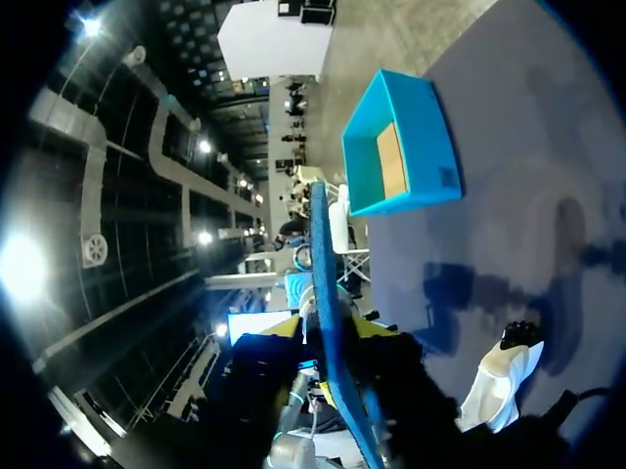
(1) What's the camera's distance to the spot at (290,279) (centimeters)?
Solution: I'd estimate 316.8 cm.
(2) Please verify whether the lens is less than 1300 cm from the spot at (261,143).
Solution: Yes.
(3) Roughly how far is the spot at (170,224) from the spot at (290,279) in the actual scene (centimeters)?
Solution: About 406.8 cm, straight-line.
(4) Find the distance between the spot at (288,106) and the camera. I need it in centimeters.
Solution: Maybe 588.7 cm.
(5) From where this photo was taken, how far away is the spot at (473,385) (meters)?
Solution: I'd say 0.210 m.
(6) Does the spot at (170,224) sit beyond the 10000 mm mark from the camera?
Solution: No.
